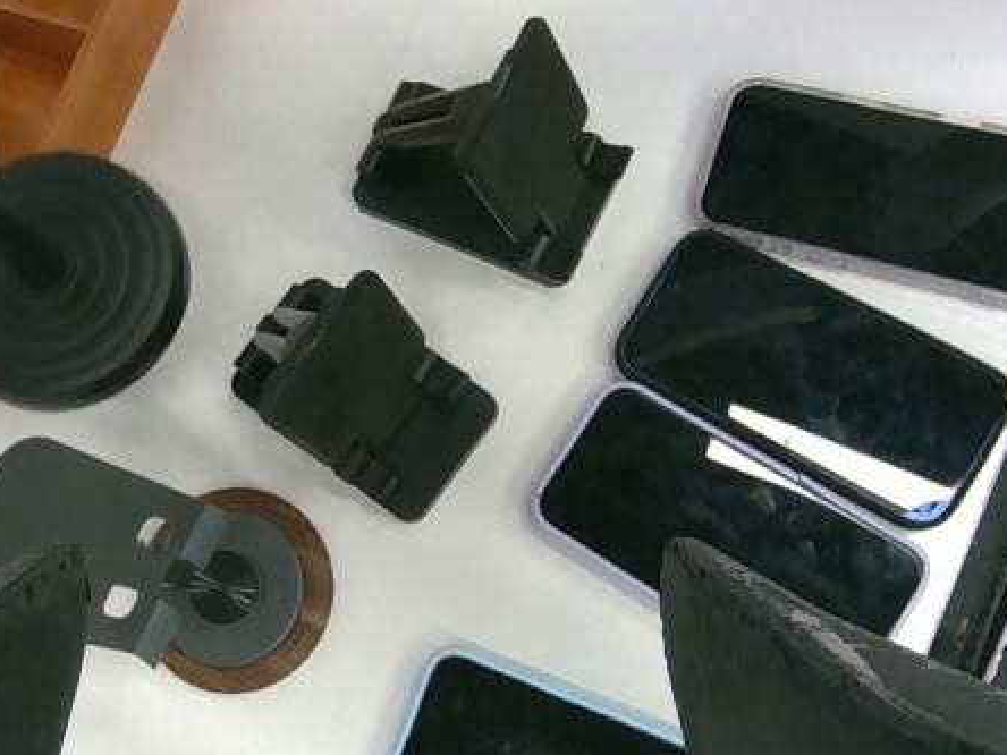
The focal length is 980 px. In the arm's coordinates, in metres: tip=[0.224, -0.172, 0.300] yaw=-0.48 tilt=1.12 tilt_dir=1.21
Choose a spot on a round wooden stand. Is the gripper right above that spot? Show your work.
Round wooden stand: at (237, 588)
Spot straight below the gripper: (542, 623)
Offset right in the picture ≈ -0.134 m
Offset up in the picture ≈ 0.018 m
Picture right, in the arm's axes = (cos(yaw), sin(yaw)) = (cos(-0.48), sin(-0.48)) = (0.887, -0.462)
Picture up, in the arm's axes = (-sin(yaw), cos(yaw)) = (0.462, 0.887)
Move = offset right × picture right + offset up × picture up = -0.134 × (0.887, -0.462) + 0.018 × (0.462, 0.887) = (-0.111, 0.078) m
Target = tip + move = (0.224, -0.172) + (-0.111, 0.078) = (0.113, -0.094) m
Distance to move = √((-0.111)² + 0.078²) = 0.136 m
Lined up (within 0.02 m)? 0.136 ≥ 0.02, so no
